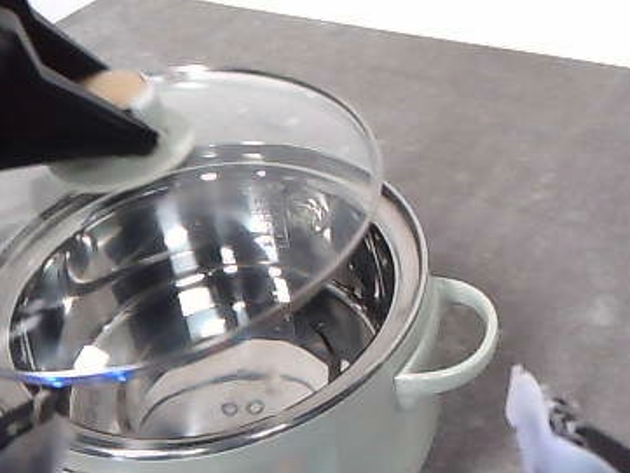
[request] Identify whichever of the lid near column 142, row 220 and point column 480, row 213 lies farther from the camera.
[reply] I think point column 480, row 213.
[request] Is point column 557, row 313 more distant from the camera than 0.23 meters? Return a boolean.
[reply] True
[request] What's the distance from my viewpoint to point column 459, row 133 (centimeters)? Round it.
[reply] Close to 73 centimeters.
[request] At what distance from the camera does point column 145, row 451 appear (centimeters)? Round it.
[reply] It's 33 centimeters away.
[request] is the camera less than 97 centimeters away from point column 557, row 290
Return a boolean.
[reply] True
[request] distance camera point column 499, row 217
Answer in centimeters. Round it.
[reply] 63 centimeters or so.
